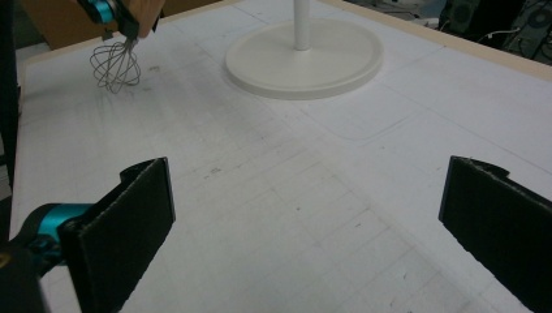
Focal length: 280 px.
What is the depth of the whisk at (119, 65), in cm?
39.8
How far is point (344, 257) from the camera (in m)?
0.182
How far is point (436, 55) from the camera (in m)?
0.354
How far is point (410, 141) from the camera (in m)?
0.250
